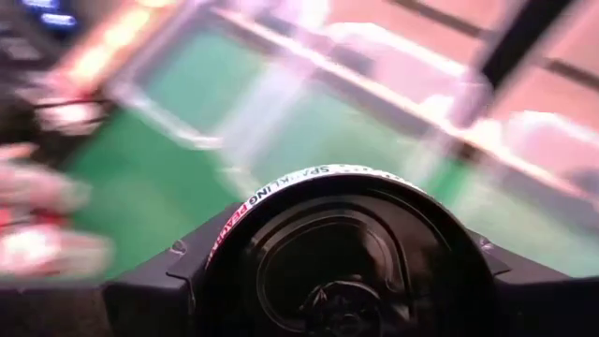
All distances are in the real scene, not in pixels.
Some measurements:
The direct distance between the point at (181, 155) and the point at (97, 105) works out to 0.197 meters.
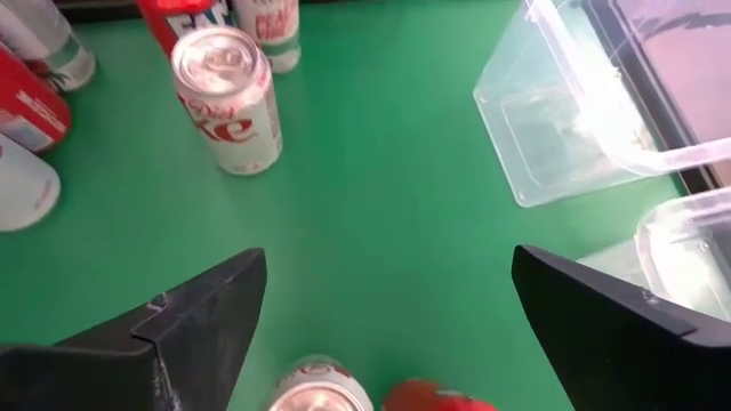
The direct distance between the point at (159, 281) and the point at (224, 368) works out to 0.263 meters.
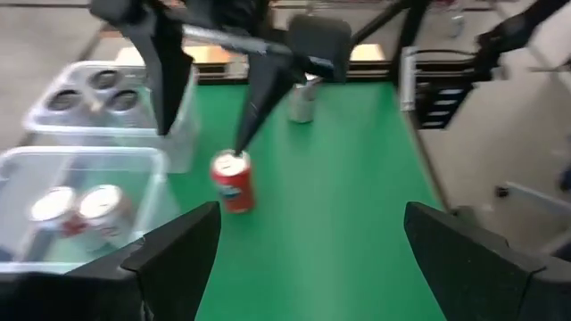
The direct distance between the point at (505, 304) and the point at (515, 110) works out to 2.640 meters.
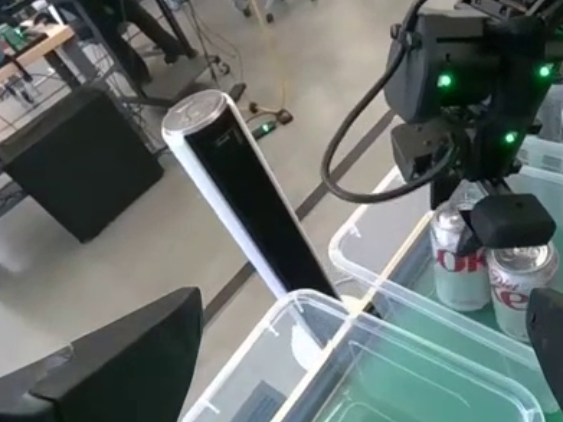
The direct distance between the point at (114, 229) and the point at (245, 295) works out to 1.078 meters.
